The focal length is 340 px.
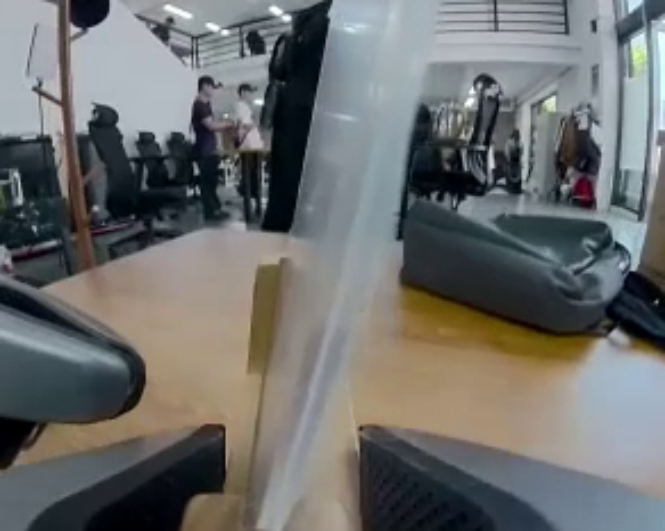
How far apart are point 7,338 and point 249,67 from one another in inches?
245.75

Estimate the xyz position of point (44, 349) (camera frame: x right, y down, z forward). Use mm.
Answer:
(-82, 25, 78)

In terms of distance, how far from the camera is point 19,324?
0.080 meters

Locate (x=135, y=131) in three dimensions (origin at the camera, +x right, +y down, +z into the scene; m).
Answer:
(-2.299, -1.596, 3.505)

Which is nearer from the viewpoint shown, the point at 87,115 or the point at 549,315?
the point at 549,315

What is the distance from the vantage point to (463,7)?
458.4cm

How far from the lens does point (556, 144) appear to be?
465.1 cm

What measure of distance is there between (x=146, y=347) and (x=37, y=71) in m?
2.616

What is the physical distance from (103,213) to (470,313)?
2.419 meters

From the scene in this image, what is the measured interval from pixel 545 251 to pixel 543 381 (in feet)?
1.246

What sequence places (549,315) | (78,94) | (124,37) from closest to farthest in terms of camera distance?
(549,315) < (78,94) < (124,37)

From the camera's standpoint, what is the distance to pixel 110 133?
2022mm

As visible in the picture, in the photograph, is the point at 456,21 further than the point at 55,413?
Yes

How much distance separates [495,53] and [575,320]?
5989 millimetres

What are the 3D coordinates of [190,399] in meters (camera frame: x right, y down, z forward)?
(-0.128, 0.124, 0.287)

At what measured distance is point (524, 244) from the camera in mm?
451

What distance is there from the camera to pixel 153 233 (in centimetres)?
234.2

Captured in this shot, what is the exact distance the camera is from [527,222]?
710 mm

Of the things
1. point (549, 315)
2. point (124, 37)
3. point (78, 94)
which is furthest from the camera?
point (124, 37)

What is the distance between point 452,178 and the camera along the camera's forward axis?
2.333 m

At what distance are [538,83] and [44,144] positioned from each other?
22.289 feet

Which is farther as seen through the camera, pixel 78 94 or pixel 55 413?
pixel 78 94

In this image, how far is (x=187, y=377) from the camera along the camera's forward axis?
0.318m
